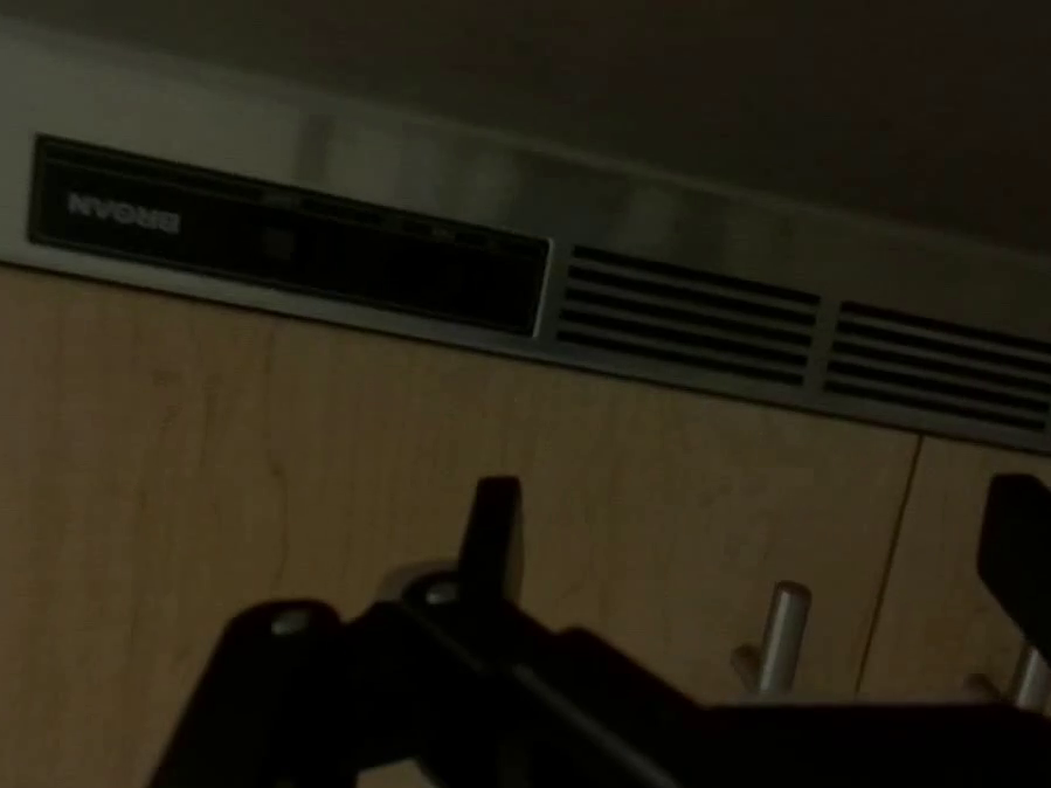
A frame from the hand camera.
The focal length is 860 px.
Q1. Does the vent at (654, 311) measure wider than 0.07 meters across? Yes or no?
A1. no

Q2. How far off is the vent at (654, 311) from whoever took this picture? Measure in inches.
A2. Close to 10.5 inches.

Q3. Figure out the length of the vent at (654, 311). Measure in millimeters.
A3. 81 millimeters or so.

